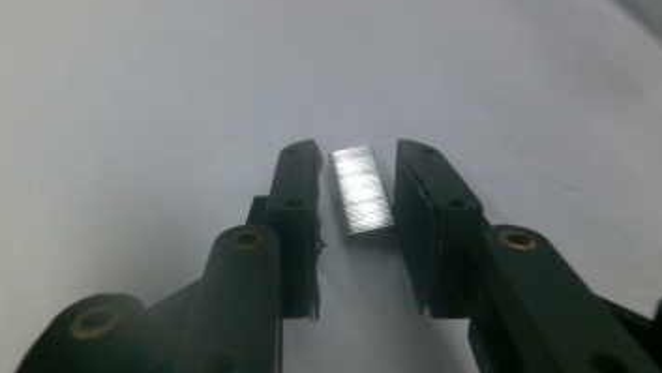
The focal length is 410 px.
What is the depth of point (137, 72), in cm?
14.0
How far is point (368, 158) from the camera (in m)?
0.100
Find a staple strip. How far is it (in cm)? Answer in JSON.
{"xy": [361, 190], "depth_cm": 9.6}
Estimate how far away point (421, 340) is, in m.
0.096
